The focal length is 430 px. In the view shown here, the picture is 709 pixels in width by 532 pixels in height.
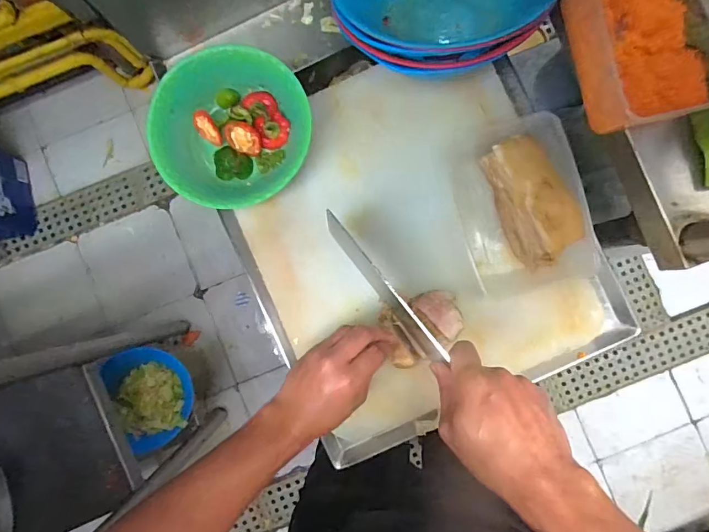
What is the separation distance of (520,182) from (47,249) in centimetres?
137.0

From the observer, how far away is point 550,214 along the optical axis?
43.1 cm

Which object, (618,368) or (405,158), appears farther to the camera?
(618,368)

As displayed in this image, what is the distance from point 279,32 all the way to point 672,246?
49.7cm

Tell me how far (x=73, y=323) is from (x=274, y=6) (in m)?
1.22

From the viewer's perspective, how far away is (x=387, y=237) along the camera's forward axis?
514 millimetres

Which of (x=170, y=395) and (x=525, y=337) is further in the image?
(x=170, y=395)

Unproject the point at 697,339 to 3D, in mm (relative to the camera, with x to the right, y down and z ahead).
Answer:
(984, 211, 1284)

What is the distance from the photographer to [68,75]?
1302 mm

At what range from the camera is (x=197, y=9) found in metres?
0.49

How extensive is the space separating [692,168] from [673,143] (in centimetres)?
3.1

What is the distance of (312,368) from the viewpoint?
39.9cm

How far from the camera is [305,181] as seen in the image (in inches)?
19.52

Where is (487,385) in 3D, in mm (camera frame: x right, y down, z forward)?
(101, 92, 334)

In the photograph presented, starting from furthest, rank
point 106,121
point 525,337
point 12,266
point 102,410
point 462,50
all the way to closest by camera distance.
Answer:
point 106,121 → point 12,266 → point 102,410 → point 525,337 → point 462,50

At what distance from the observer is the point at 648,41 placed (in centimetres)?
42.1

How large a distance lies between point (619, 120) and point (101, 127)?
155.6 centimetres

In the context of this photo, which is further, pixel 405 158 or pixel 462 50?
pixel 405 158

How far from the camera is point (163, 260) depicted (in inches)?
49.50

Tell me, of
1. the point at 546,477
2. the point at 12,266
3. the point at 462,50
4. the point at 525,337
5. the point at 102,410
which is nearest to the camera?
the point at 546,477

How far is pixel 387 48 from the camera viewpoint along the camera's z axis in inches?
16.56

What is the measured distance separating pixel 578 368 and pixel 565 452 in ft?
3.61

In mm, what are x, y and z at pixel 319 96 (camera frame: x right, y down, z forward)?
(-43, -202, 512)
